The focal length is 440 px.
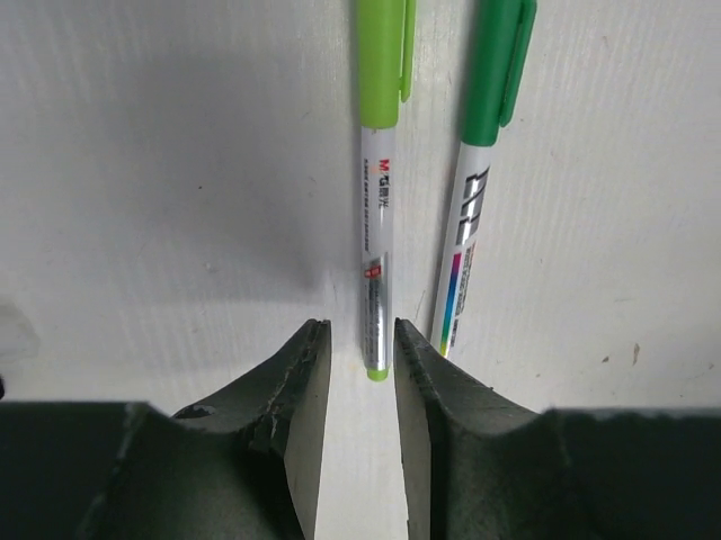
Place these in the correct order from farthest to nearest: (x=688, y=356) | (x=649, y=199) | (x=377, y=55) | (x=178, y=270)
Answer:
(x=688, y=356) > (x=649, y=199) > (x=178, y=270) > (x=377, y=55)

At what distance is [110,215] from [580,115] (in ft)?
0.492

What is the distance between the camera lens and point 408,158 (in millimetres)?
139

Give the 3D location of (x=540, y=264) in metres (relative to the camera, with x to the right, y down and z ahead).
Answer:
(0.070, -0.004, 0.172)

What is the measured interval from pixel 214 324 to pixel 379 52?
0.343ft

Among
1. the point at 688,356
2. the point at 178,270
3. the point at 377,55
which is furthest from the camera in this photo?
the point at 688,356

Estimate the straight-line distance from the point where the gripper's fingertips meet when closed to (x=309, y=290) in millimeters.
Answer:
24

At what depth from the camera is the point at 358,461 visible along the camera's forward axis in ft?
0.714

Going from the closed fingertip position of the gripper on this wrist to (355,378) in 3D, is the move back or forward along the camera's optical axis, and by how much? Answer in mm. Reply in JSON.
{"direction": "forward", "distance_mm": 36}

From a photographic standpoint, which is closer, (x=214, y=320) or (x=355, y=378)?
(x=214, y=320)

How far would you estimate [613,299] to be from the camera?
19.1 cm

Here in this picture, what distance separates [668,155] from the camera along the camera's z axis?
0.157 meters

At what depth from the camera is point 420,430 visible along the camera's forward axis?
0.075m

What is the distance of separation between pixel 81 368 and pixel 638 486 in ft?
0.575

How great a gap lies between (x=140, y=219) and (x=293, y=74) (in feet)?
0.206

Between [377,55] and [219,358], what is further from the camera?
[219,358]

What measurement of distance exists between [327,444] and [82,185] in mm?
148

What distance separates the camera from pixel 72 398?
16.4 centimetres

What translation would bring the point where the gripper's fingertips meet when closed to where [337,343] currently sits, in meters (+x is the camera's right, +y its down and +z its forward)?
(-0.009, 0.009, 0.024)

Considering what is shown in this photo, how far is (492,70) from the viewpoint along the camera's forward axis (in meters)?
0.120

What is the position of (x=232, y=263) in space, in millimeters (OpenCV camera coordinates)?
(-43, -4, 146)

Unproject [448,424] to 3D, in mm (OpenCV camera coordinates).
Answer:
(12, 21, 61)

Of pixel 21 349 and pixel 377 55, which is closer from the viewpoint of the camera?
pixel 377 55

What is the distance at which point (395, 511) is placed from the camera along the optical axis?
0.249 m

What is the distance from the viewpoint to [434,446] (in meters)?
0.060

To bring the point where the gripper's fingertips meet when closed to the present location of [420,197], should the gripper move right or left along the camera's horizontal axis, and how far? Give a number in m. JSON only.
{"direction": "right", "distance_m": 0.020}

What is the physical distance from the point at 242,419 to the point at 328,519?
0.679 ft
